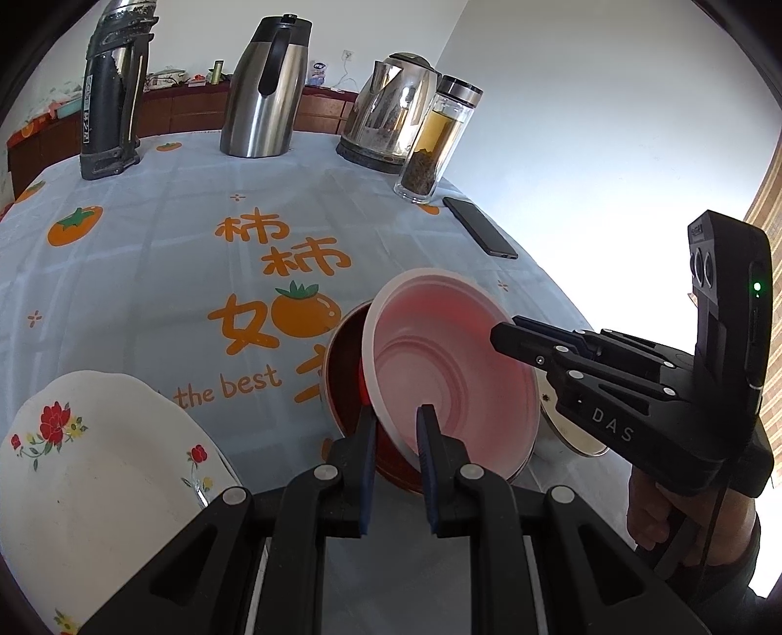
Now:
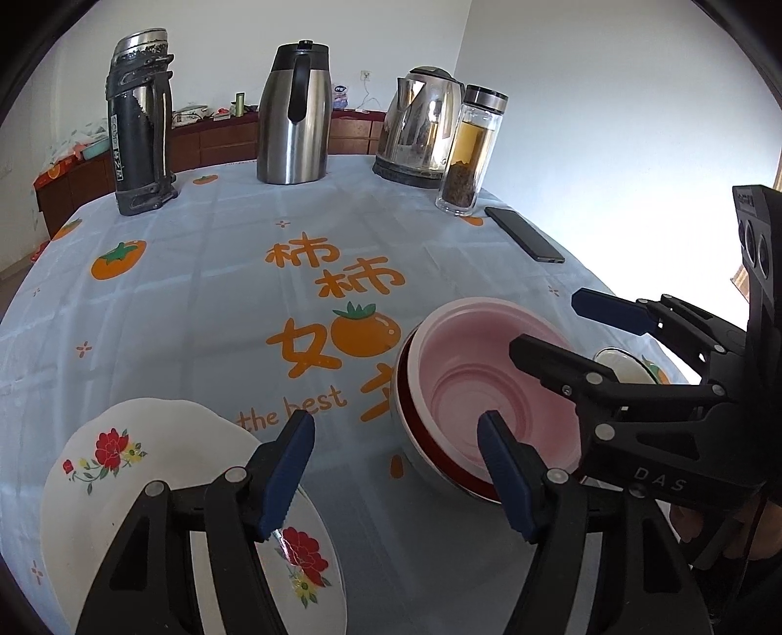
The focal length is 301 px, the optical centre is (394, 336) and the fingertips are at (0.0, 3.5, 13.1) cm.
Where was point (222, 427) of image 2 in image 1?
[157, 403]
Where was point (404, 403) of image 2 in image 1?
[335, 386]
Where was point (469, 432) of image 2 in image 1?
[410, 409]
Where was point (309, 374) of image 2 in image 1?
[246, 352]
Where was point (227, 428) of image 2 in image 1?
[162, 404]
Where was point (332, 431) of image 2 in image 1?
[266, 410]
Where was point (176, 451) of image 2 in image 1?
[115, 427]
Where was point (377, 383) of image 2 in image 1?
[313, 364]
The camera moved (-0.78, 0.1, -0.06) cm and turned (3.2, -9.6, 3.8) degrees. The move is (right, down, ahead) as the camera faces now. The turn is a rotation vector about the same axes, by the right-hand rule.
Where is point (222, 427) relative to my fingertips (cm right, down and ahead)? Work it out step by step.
Same point in image 1: (157, 403)
Lens distortion: too large to triangulate
Depth ≈ 12.3 cm
Right of the camera ≈ -8.3 cm
Down from the camera ≈ 4.4 cm
From the fingertips = (right, down, depth) − fingertips = (-8.3, 4.4, 12.3) − (0.0, 3.5, 13.1) = (-8.3, 0.9, -0.8) cm
Between the fingers? no
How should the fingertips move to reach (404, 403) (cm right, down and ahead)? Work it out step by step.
Same point in image 1: (335, 386)
Lens distortion: too large to triangulate
Depth ≈ 13.4 cm
Right of the camera = (x − centre x) × depth ÷ focal length = (404 − 394) × 13.4 ÷ 301 = 0.4 cm
Down from the camera = (y − centre y) × depth ÷ focal length = (403 − 336) × 13.4 ÷ 301 = 3.0 cm
From the fingertips = (right, down, depth) − fingertips = (0.4, 3.0, 13.4) − (0.0, 3.5, 13.1) = (0.4, -0.5, 0.3) cm
Between the fingers? yes
